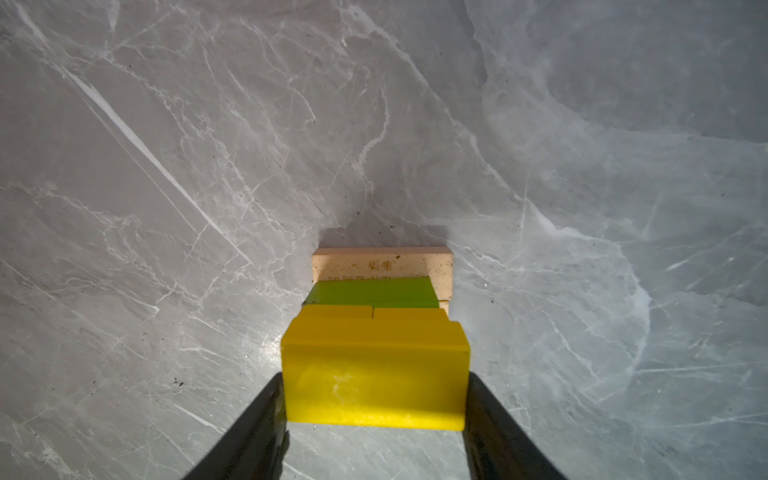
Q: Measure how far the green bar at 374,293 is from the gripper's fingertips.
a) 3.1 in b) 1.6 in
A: b
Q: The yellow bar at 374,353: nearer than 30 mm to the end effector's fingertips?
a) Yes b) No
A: a
